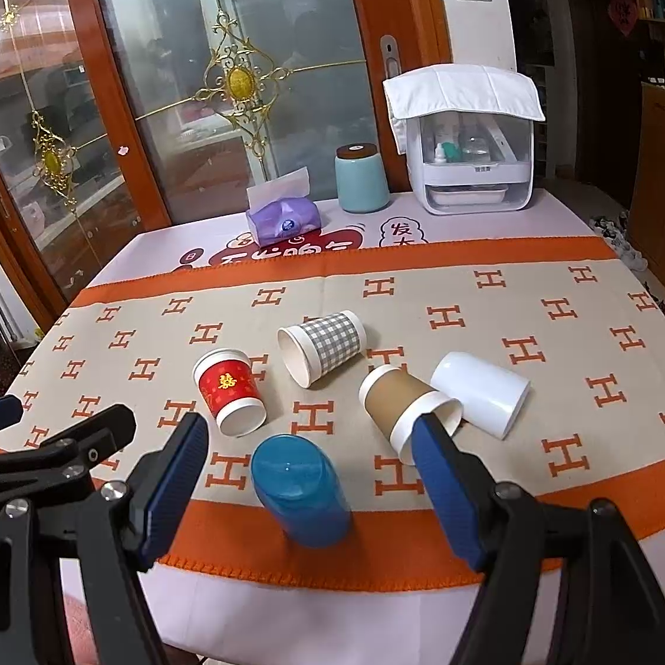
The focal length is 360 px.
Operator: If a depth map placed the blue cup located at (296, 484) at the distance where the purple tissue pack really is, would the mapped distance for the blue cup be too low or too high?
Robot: too high
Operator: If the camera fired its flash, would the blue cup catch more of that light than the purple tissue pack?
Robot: yes
